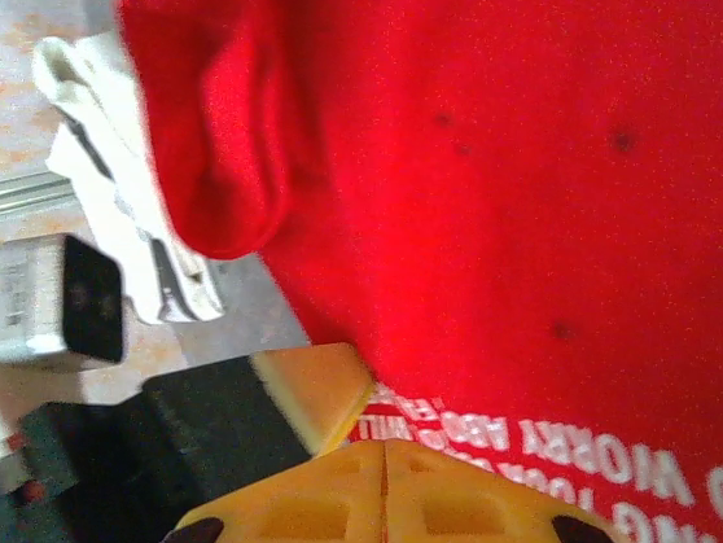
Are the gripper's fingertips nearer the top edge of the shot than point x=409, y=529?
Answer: Yes.
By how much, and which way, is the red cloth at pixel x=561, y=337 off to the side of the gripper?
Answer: 3.4 cm to the right.
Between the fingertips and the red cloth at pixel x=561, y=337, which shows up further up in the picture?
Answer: The red cloth at pixel x=561, y=337.
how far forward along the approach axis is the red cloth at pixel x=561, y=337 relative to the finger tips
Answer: 1.5 cm.
